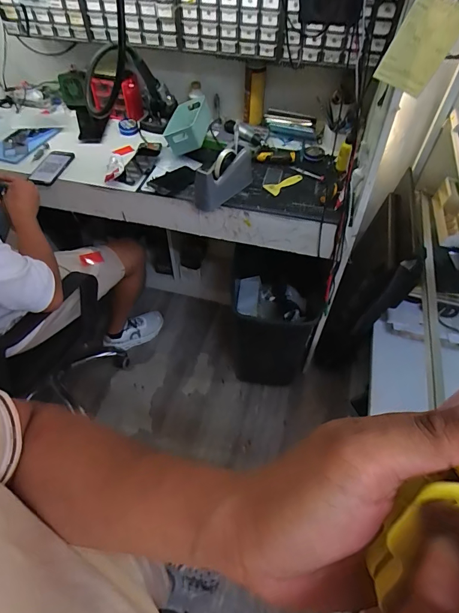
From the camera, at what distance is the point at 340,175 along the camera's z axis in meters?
1.065

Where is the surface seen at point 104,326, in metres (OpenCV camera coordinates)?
(-0.504, 0.081, 1.498)

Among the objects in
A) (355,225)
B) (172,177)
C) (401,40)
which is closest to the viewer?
(401,40)

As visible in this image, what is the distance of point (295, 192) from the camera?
3.379 ft

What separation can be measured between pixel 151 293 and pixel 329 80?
44.99 inches

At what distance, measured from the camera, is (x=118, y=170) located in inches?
39.82

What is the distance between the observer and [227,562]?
0.587ft

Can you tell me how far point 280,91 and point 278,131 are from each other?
11.2 centimetres

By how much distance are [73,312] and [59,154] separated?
460 mm

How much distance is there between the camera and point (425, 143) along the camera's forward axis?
1151 millimetres

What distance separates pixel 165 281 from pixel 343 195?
1016 mm

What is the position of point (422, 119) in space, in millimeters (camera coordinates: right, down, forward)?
(589, -570, 1130)

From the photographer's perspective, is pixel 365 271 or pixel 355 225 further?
pixel 365 271

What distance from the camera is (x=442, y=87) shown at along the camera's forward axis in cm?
103.6

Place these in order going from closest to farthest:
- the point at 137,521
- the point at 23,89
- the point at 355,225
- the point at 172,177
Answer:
the point at 137,521 → the point at 355,225 → the point at 172,177 → the point at 23,89

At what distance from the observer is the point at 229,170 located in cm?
97.4

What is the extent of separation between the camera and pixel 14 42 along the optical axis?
1.028 meters

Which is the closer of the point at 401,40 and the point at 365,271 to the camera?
the point at 401,40

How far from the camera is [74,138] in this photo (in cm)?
113.2

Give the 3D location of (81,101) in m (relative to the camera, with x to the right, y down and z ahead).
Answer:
(-0.485, -0.669, 1.213)

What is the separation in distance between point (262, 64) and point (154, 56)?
302 mm

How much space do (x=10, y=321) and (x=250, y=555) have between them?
0.919m

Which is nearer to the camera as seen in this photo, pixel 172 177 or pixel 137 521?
pixel 137 521
